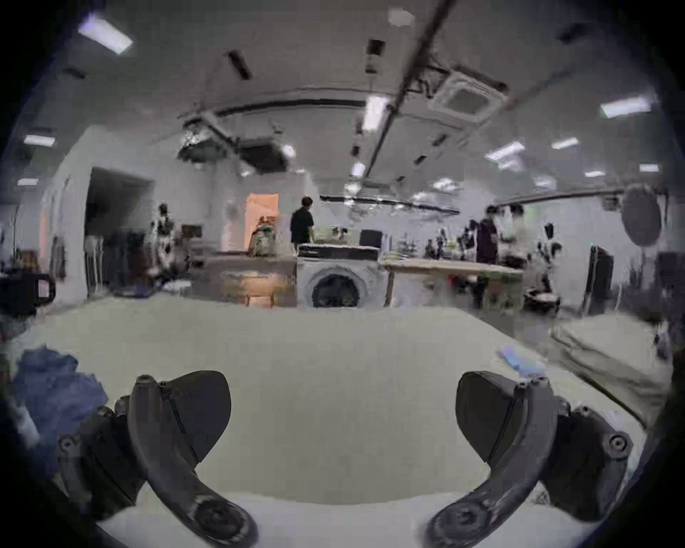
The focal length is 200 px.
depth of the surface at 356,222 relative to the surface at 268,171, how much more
Around 2.17m.
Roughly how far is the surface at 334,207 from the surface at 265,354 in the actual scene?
Around 8.23m.
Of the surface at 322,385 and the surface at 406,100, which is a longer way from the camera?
The surface at 406,100.
